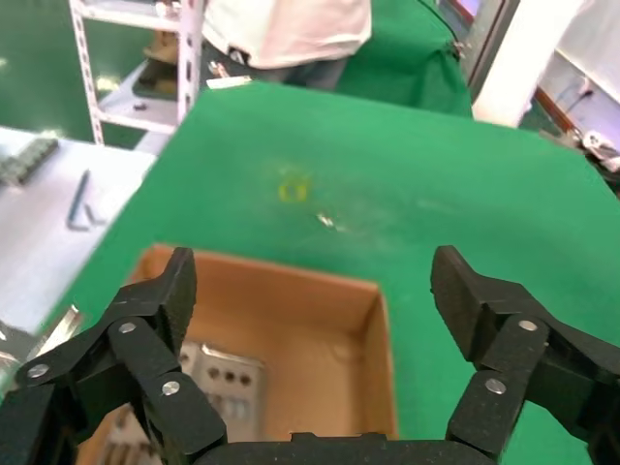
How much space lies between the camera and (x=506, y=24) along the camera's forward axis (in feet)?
5.070

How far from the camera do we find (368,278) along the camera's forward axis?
0.400 metres

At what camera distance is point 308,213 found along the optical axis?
45.6 centimetres

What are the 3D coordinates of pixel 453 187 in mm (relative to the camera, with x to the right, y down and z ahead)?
(182, -57, 549)

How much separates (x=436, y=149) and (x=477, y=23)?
1.363 meters

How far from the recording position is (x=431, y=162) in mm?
588

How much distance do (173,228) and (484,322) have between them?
33.0 centimetres

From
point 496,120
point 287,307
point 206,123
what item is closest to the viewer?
point 287,307

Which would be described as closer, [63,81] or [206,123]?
[206,123]

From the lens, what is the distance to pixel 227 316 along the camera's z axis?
0.337 metres

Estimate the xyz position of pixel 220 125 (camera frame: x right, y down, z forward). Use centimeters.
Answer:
(-12.0, -14.3, 56.0)

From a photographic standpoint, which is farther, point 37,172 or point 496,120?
point 496,120

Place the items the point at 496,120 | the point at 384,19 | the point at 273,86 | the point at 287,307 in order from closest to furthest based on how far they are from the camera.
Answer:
1. the point at 287,307
2. the point at 273,86
3. the point at 384,19
4. the point at 496,120

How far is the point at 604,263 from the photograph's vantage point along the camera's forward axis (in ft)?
1.589

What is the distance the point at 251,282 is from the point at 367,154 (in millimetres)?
314

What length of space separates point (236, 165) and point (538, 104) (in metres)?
3.505

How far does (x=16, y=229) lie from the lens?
1.635 ft

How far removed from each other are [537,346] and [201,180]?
410mm

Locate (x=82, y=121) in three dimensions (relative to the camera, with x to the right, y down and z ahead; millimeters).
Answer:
(-1088, -532, 1952)

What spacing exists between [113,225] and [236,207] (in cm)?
12.2

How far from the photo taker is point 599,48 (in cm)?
280.6

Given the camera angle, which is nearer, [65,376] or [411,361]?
[65,376]

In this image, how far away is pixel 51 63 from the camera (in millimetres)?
2049
